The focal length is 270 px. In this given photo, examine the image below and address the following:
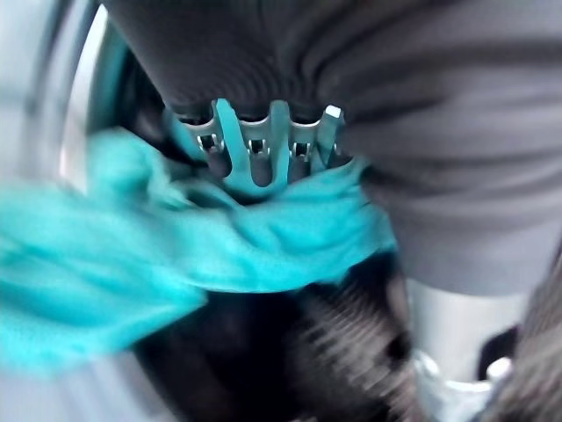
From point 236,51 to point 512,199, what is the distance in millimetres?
70

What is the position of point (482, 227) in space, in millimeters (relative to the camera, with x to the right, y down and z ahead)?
(43, 0, 61)

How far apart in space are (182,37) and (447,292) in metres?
0.091

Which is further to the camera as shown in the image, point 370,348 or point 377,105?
point 370,348

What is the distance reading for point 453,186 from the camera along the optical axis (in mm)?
60

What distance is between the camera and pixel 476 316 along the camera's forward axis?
0.072 m

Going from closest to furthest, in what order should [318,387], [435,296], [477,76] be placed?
[477,76] → [435,296] → [318,387]

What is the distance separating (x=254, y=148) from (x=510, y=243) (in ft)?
0.321

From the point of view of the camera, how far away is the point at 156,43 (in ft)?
0.221

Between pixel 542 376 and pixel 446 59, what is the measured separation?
154 millimetres

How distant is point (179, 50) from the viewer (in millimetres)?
68

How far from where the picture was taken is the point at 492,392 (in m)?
0.084

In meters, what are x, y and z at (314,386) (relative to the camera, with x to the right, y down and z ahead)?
(0.014, 0.079, 0.138)

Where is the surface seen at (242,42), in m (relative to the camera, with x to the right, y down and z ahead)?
(-0.010, -0.043, 0.064)

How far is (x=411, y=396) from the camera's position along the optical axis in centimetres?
13.1

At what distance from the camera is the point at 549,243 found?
6.3cm

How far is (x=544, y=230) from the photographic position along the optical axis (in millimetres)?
61

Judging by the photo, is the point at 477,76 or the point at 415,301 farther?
the point at 415,301

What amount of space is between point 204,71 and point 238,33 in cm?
1.9

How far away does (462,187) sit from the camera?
0.059 meters

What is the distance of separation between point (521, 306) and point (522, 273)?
1.1 cm

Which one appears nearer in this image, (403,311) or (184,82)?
(184,82)

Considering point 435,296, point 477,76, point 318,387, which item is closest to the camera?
point 477,76
